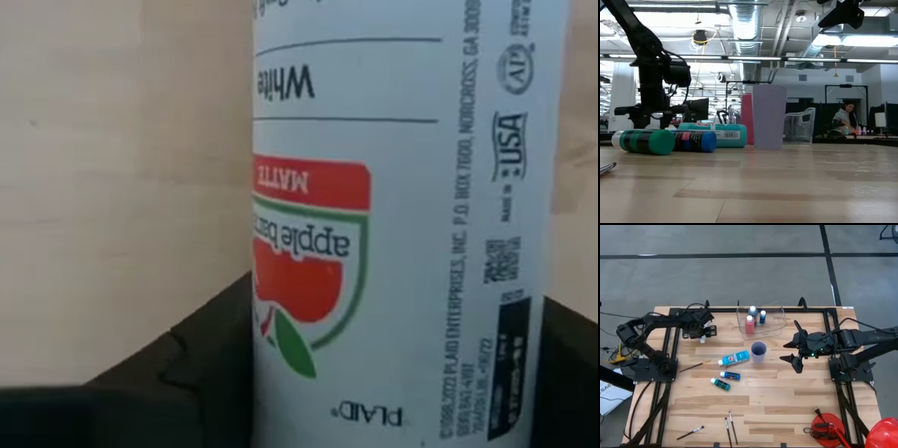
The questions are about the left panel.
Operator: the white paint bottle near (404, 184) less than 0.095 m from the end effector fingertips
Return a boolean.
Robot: true
